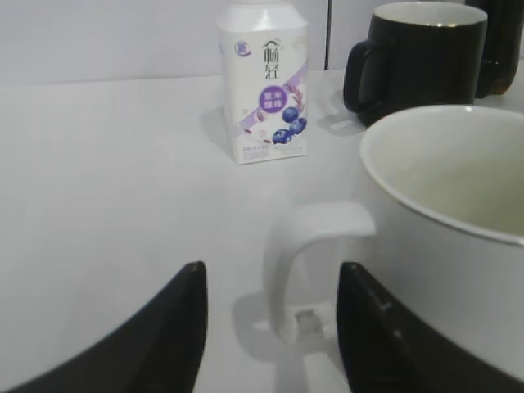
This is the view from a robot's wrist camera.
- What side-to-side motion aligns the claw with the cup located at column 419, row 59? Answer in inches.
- About 4.2 inches to the right.
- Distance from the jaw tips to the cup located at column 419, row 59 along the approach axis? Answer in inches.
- I'd say 7.8 inches.
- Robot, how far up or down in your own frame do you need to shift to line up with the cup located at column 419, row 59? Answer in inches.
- Moving 2.1 inches up aligns it.
